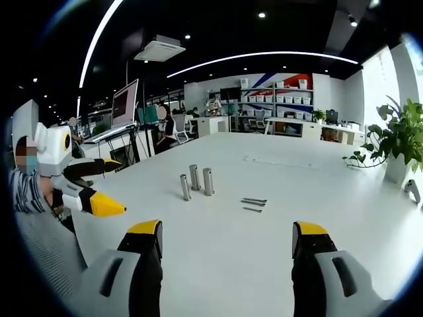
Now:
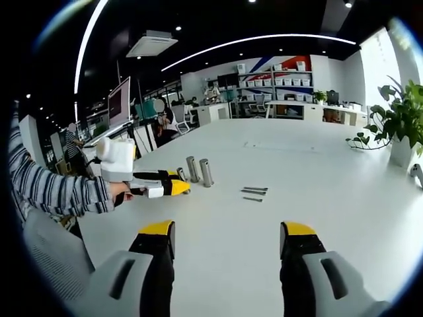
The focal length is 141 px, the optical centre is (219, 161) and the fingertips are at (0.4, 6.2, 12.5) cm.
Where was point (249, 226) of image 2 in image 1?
[249, 235]
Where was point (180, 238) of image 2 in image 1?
[178, 243]
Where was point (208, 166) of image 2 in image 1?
[211, 175]
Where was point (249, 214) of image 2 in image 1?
[249, 224]
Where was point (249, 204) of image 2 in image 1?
[248, 214]
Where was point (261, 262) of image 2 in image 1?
[261, 268]
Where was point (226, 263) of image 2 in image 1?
[226, 268]
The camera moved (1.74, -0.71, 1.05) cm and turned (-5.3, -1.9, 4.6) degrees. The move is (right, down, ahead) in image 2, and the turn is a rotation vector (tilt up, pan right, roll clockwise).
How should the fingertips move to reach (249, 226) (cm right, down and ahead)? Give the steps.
Same point in image 1: (249, 235)
Lens distortion: too large to triangulate
Depth by eye ≈ 20.7 cm
Right of the camera ≈ 4.8 cm
Down from the camera ≈ 10.6 cm
From the fingertips = (right, down, depth) − fingertips = (4.8, 10.6, 20.7) − (0.4, 6.2, 12.5) = (4.4, 4.4, 8.2) cm
Is that point where the fingertips would close? no
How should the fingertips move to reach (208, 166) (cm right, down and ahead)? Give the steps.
Same point in image 1: (211, 175)
Lens distortion: small
Without the rotation = (211, 175) rotated by (5.3, 1.9, -4.6) degrees = (216, 162)
Parallax in x = 216 − 208 = 8 px, too small to triangulate
Depth by eye ≈ 30.8 cm
Right of the camera = (x − centre x) × depth / focal length = (208 − 219) × 30.8 / 141 = -2.4 cm
Down from the camera = (y − centre y) × depth / focal length = (166 − 161) × 30.8 / 141 = 1.1 cm
From the fingertips = (right, down, depth) − fingertips = (-2.4, 1.1, 30.8) − (0.4, 6.2, 12.5) = (-2.8, -5.1, 18.3) cm
Is that point where the fingertips would close? no
